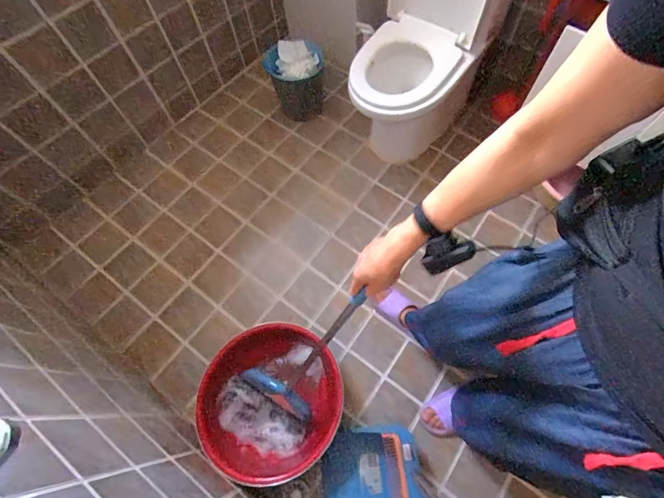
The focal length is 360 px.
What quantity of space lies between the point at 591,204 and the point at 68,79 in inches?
56.64

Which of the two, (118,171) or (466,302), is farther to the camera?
(118,171)

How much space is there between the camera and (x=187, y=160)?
1.60 meters

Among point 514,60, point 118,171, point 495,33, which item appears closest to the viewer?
point 495,33

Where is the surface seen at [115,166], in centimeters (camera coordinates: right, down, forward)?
(-81.9, -32.1, 144.4)

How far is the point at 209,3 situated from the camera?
1.34 metres

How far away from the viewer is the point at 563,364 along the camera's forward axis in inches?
15.66

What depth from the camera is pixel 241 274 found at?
1.30m

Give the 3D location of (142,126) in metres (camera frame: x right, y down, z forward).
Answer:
(-0.736, -0.485, 1.465)

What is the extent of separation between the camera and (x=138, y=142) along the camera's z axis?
1.50 metres

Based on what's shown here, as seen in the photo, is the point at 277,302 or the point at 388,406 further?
the point at 277,302

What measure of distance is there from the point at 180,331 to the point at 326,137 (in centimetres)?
93.4

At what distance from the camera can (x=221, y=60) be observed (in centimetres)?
154.1

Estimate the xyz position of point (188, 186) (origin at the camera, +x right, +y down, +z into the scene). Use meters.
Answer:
(-0.535, -0.240, 1.412)

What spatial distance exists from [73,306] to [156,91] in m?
0.81

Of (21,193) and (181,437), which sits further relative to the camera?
(21,193)

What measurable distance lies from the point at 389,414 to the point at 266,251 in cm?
69.1

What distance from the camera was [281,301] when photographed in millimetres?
1241

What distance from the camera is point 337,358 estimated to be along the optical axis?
114.6cm

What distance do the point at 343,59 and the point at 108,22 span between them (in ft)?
2.95

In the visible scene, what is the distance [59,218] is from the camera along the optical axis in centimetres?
137.0

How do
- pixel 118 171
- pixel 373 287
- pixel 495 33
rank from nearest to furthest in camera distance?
pixel 373 287, pixel 495 33, pixel 118 171

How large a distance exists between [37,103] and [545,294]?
1478mm
